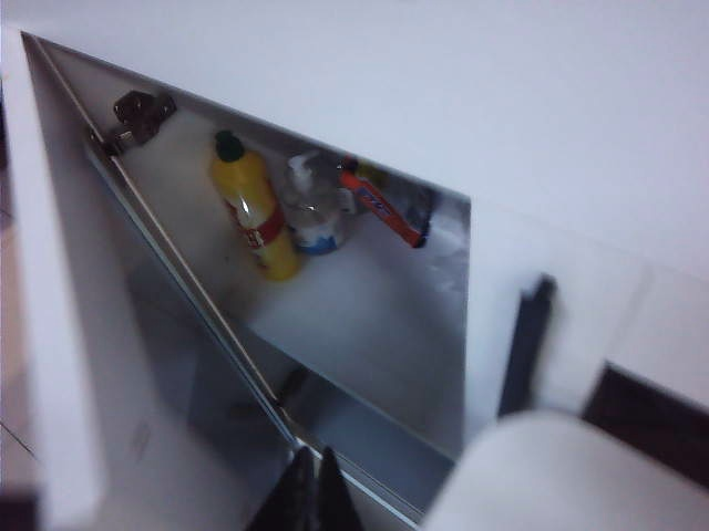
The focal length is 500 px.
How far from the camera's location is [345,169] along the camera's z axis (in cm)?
63.8

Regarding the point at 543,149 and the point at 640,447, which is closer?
the point at 543,149

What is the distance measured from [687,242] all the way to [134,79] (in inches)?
18.25

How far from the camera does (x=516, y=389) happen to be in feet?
0.864

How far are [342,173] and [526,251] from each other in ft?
1.507

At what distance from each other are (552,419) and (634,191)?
0.145m

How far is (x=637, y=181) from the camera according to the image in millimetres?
151

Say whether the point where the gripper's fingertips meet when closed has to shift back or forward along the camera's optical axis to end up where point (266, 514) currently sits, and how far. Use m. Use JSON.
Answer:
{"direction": "back", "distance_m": 0.019}

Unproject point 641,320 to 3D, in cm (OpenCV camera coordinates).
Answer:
(10.6, 2.1, 19.1)

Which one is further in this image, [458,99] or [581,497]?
[581,497]

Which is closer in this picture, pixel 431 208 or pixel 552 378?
pixel 552 378

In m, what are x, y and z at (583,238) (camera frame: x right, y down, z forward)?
(0.079, -0.009, 0.180)

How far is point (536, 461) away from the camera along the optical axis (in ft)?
0.803

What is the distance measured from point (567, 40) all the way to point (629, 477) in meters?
0.201

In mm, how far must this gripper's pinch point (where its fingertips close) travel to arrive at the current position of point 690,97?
124

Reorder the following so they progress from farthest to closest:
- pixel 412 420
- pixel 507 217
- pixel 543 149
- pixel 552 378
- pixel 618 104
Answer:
pixel 412 420 > pixel 552 378 > pixel 507 217 > pixel 543 149 > pixel 618 104

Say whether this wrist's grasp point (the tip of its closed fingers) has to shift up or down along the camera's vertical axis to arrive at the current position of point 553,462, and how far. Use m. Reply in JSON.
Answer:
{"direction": "down", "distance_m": 0.059}

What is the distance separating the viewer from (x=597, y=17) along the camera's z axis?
12.6 centimetres

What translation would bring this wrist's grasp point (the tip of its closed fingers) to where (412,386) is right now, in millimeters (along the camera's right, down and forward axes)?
(69, 105, 489)

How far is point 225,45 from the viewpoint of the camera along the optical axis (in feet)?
0.737

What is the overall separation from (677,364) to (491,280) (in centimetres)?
7.9

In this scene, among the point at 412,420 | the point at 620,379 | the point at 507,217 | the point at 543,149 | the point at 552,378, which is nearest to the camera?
the point at 543,149

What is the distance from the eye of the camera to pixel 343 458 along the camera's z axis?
2.796ft

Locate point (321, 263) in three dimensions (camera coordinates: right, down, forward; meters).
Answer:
(-0.056, 0.000, 0.717)

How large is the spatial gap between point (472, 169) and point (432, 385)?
43.3 centimetres

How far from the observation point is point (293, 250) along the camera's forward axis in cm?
68.7

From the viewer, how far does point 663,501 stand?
0.744 ft
